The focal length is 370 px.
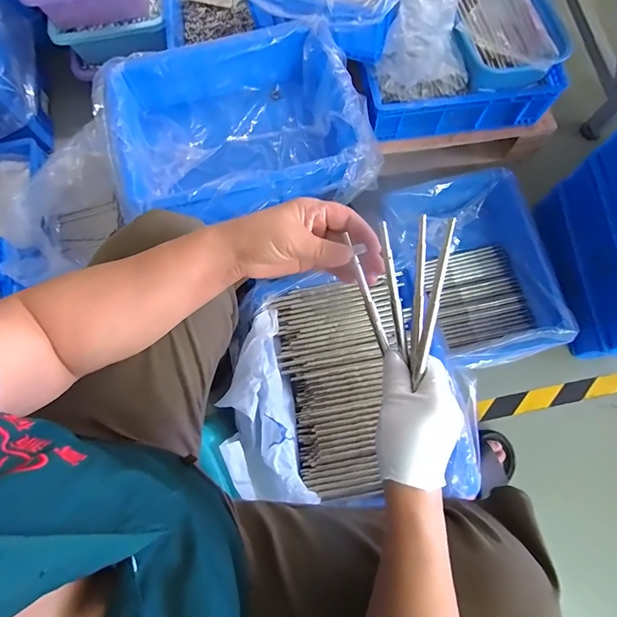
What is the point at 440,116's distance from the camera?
2.724ft

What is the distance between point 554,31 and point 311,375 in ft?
2.949

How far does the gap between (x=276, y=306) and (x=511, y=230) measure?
61.7 centimetres

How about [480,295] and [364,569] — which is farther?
[480,295]

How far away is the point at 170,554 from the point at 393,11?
86.5 centimetres

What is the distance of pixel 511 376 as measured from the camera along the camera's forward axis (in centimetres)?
88.1

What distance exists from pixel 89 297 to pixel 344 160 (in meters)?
0.459

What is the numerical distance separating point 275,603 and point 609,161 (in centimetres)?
92.4

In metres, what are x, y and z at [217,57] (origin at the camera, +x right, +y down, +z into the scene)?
(-0.171, -0.471, 0.703)

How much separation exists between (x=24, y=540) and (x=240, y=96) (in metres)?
0.831

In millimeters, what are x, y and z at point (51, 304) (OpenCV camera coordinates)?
(-224, -3, 326)

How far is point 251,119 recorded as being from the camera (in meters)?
0.768

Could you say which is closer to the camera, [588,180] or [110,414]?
[110,414]

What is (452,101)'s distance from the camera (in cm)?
79.2

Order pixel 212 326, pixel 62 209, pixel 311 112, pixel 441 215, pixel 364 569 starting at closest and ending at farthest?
1. pixel 364 569
2. pixel 212 326
3. pixel 311 112
4. pixel 62 209
5. pixel 441 215

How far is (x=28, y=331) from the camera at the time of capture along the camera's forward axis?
30.9 cm

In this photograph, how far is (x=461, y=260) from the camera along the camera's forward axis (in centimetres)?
92.7

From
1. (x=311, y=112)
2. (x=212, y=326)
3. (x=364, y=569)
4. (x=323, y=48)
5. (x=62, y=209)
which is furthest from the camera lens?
(x=62, y=209)

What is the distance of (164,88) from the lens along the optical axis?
75.0 cm

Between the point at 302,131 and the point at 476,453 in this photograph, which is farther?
the point at 302,131

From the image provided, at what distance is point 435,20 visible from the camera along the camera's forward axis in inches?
27.38

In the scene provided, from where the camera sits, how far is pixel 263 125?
766 millimetres

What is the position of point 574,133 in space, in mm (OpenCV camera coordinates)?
(753, -494, 1056)
